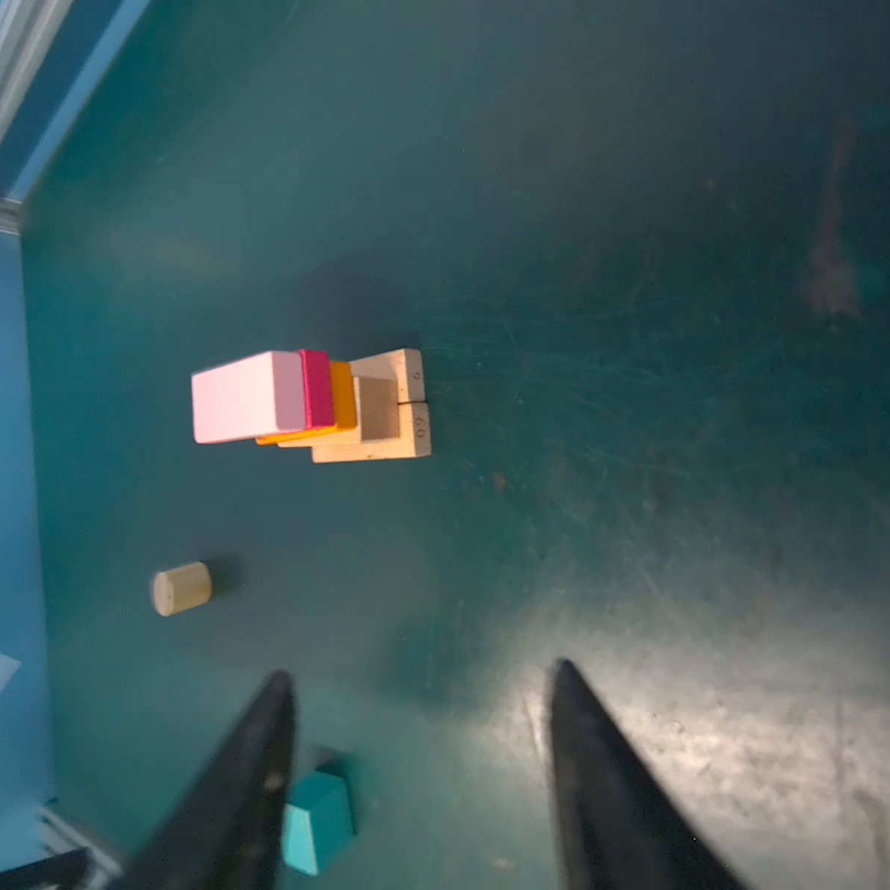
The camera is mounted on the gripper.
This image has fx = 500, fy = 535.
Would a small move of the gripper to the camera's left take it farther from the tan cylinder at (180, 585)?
no
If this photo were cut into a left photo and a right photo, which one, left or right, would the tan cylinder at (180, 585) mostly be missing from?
right
